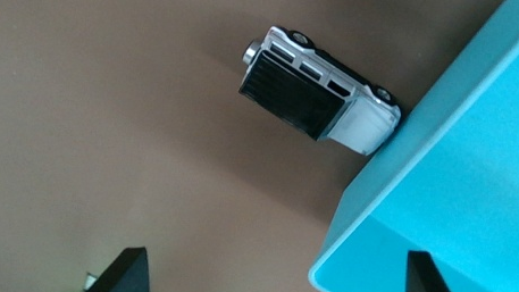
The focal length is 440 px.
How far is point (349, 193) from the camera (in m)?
0.376
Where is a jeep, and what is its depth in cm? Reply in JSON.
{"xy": [320, 91], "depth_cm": 31.4}
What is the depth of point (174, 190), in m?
0.458
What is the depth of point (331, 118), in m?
0.324
